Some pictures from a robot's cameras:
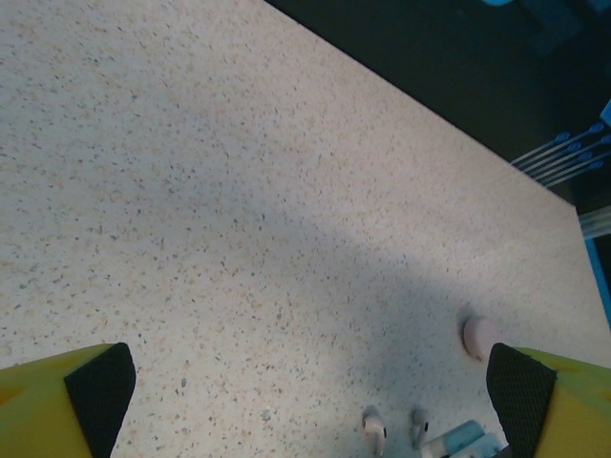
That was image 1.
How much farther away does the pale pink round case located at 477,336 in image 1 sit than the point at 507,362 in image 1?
~30.9 cm
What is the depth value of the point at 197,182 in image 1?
~29.4 cm
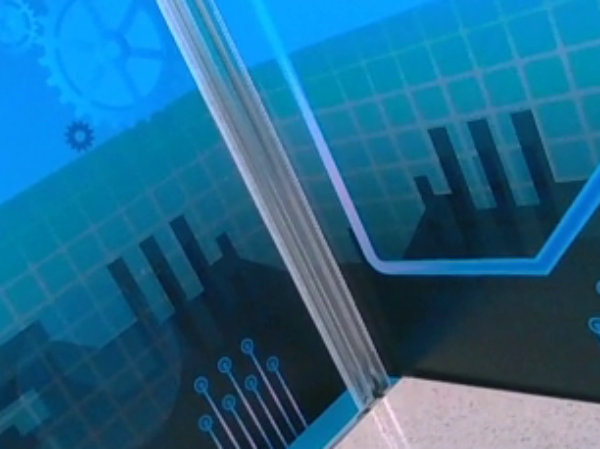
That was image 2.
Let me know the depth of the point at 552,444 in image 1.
~7.2 cm
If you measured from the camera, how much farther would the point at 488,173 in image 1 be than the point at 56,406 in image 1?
~51.3 cm
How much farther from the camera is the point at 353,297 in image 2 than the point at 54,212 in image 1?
69.7 cm
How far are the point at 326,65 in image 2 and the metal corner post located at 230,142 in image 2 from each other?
~15.1 cm
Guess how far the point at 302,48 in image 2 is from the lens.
~78.3 cm
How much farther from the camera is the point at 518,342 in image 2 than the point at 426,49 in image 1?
31.5 cm
